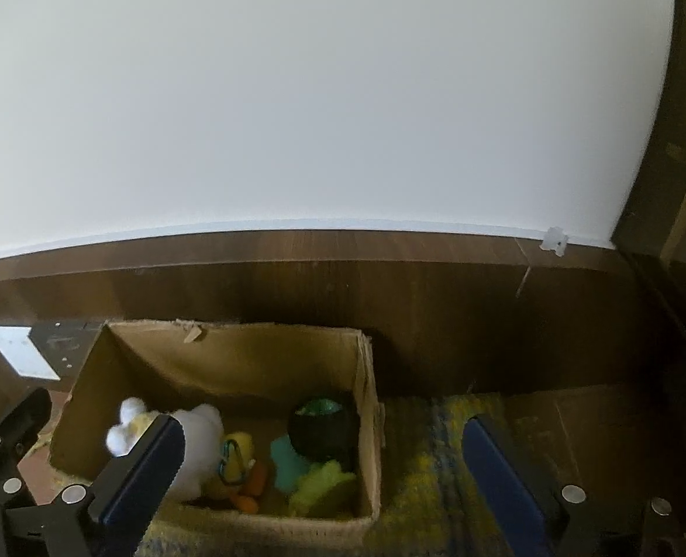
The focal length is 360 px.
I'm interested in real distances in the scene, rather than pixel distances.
Straight-line distance, the spot at pixel <233, 211> to the spot at pixel <345, 219>: 9.5 cm.
Looking through the camera, the spot at pixel <233, 211> is about 29.1 cm away.
The real-world distance between the spot at pixel <145, 521> and the spot at pixel <206, 484> is approximately 21.9 cm.
The direct distance between the spot at pixel <437, 184> and the spot at pixel <540, 173> works out to 10.0 cm.
Between the spot at pixel <606, 305> and the spot at pixel <206, 484>, the one lying at greater depth is the spot at pixel <606, 305>.
The nearer to the camera, of the spot at pixel <345, 219> and the spot at pixel <145, 521>, is the spot at pixel <145, 521>.
